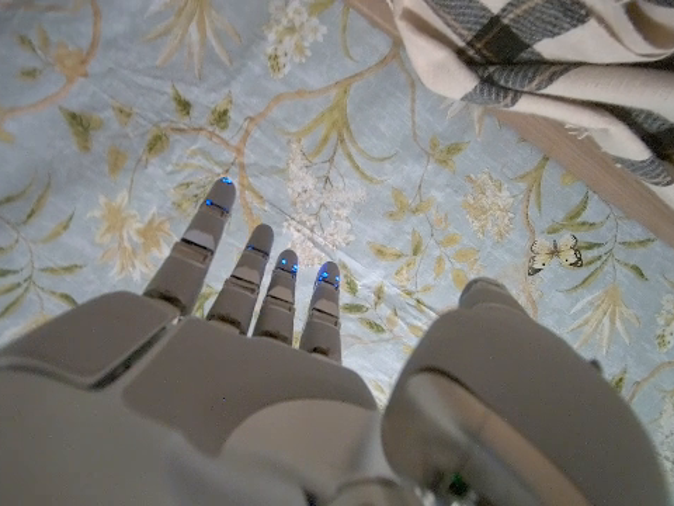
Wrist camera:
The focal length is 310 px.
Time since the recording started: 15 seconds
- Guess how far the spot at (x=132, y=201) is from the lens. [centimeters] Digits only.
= 37.5
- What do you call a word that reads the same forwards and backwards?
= A palindrome
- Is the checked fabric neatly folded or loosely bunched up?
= The checked fabric is loosely bunched up.
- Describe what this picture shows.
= A grey robotic hand with small blue lights on its fingers reaches over a pale blue floral cloth, with a cream and dark checked fabric in the top right corner.
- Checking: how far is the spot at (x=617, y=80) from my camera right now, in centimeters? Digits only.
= 24.7
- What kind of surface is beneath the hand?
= It is a pale blue cloth printed with flowers, leaves and branches.
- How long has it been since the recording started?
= It has been 15 seconds since the recording started.
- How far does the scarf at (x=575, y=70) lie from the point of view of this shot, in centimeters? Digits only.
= 26.2
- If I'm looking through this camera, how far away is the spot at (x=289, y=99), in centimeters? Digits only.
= 39.8
